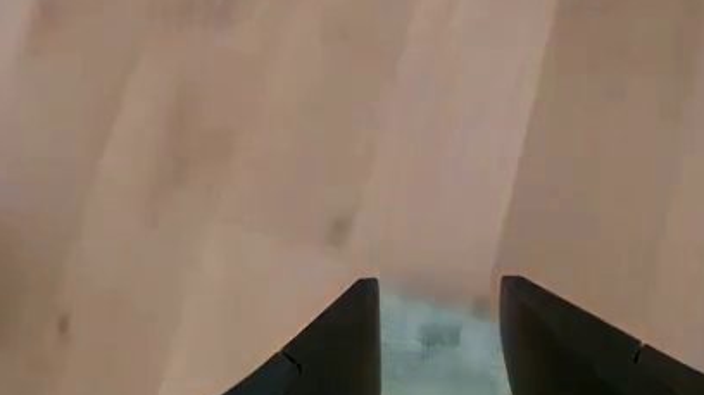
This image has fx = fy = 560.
Camera-to-point at x=40, y=19 range? Tell me briefly. -> About 8.2 inches.
Which is more close to camera, the point at x=56, y=214 or the point at x=653, y=104? Answer in a sentence. -> The point at x=653, y=104 is the nearer one.
What's the z-distance of the point at x=26, y=99 from the camera? Tell me briefly. -> 8.0 inches or so.
So how far away from us is the point at x=311, y=294 in this picture? Answer in a sentence. -> The camera is 6.9 inches from the point at x=311, y=294.
